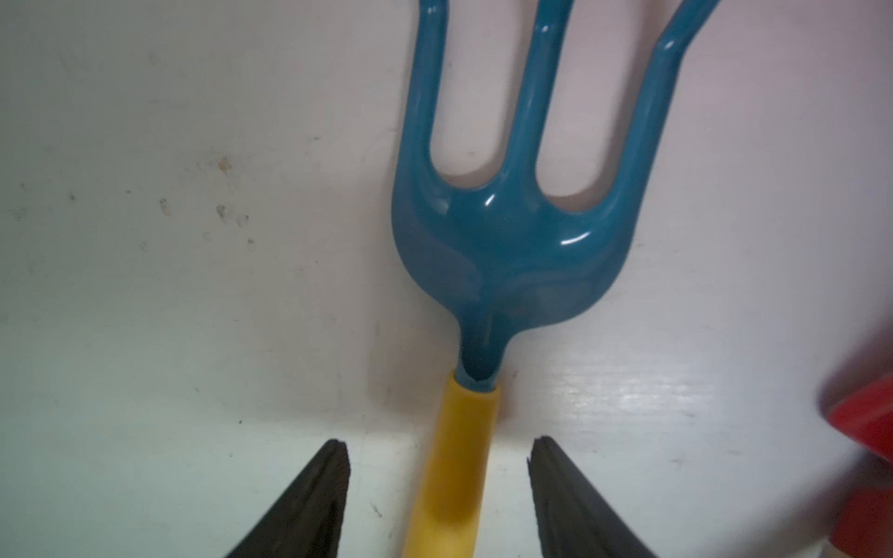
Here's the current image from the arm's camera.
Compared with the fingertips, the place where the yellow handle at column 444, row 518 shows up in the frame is lower.
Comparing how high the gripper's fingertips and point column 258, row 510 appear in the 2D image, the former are higher.
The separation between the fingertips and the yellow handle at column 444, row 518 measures 1.7cm.
